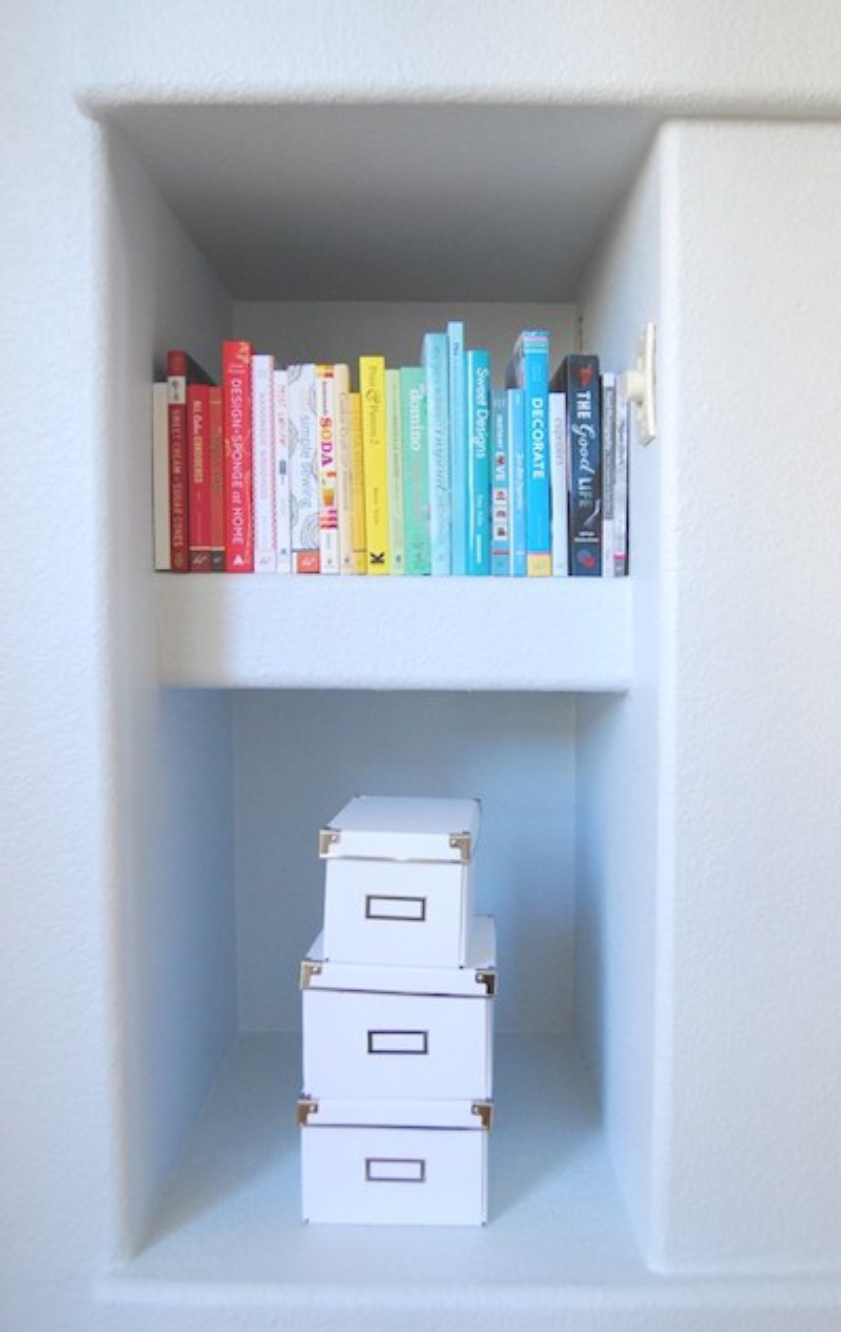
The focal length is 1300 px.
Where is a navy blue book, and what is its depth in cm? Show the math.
Pixel: (583, 459)
Opposite edges: (579, 354), (587, 576)
Size in the image = √((587 − 579)² + (576 − 354)²) = 222 px
Physical size ≈ 25.3 cm
Distance = focal length × physical size ÷ size in the image = 1300 × 25.3 ÷ 222 = 148.2 cm
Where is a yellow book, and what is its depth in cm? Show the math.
Pixel: (375, 465)
Opposite edges: (371, 358), (379, 572)
Size in the image = √((379 − 371)² + (572 − 358)²) = 214 px
Physical size ≈ 24.4 cm
Distance = focal length × physical size ÷ size in the image = 1300 × 24.4 ÷ 214 = 148.2 cm
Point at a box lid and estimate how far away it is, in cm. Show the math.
Pixel: (394, 1114)
Opposite edges: (297, 1112), (493, 1114)
Size in the image = √((493 − 297)² + (1114 − 1112)²) = 196 px
Physical size ≈ 21.8 cm
Distance = focal length × physical size ÷ size in the image = 1300 × 21.8 ÷ 196 = 144.6 cm
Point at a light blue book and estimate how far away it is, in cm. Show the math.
Pixel: (459, 446)
Opposite edges: (457, 320), (461, 572)
Size in the image = √((461 − 457)² + (572 − 320)²) = 252 px
Physical size ≈ 28.6 cm
Distance = focal length × physical size ÷ size in the image = 1300 × 28.6 ÷ 252 = 147.5 cm
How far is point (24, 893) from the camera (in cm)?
134.1
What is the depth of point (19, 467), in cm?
132.0
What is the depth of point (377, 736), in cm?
188.0
